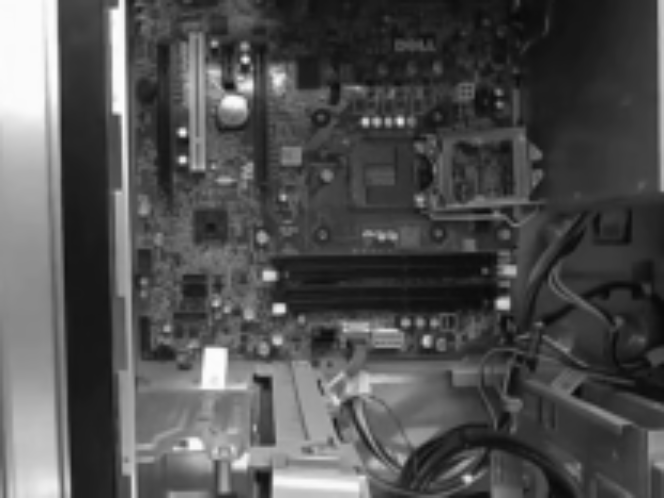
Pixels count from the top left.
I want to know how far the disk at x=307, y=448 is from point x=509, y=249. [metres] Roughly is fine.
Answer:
0.32 metres.
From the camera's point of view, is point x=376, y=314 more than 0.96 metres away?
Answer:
No.
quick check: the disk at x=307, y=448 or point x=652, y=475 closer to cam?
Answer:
The disk at x=307, y=448.
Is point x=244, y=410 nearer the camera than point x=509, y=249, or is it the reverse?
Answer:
Point x=244, y=410.
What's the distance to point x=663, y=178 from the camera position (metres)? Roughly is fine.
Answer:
0.31 metres.
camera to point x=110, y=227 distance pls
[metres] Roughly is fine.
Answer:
0.27 metres.
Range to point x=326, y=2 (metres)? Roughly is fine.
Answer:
0.43 metres.
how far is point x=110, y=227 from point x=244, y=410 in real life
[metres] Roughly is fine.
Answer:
0.15 metres.
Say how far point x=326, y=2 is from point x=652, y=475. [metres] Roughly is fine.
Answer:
0.32 metres.
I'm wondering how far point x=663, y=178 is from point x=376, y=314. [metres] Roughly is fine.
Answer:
0.19 metres.
